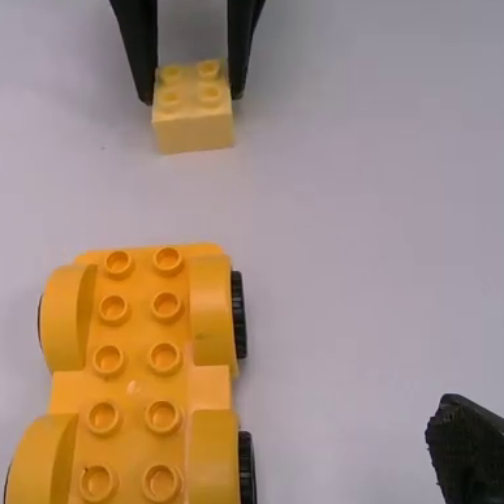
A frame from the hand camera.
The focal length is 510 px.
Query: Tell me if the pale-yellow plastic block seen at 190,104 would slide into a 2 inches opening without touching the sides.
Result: yep
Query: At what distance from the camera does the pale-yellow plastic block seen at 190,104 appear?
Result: 8.0 inches
